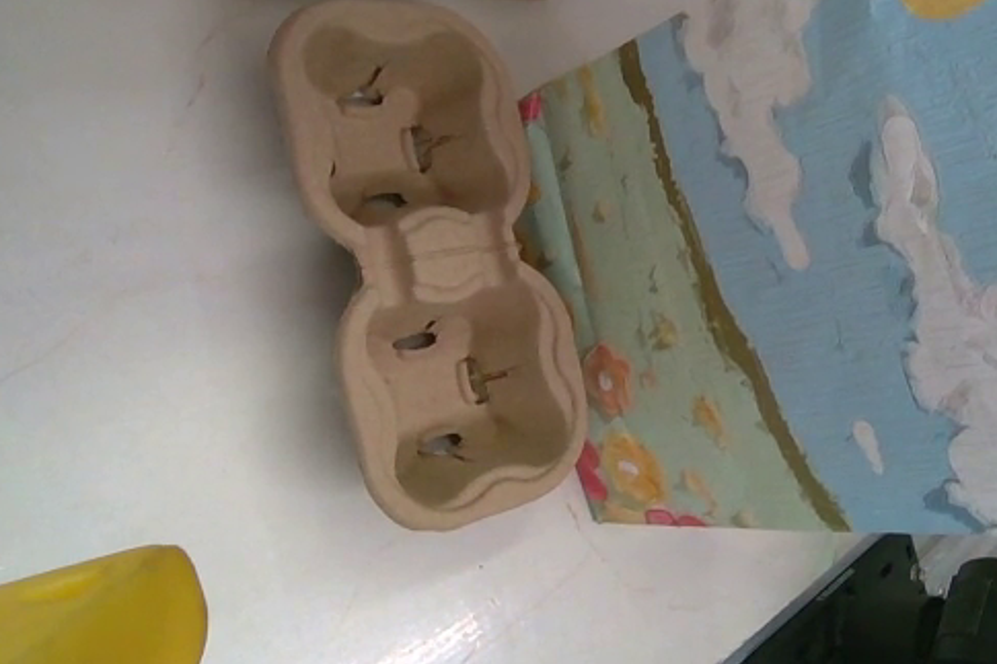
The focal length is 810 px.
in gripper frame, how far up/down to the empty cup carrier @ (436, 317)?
Down: 88 mm

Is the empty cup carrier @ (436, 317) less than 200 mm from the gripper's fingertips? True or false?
False

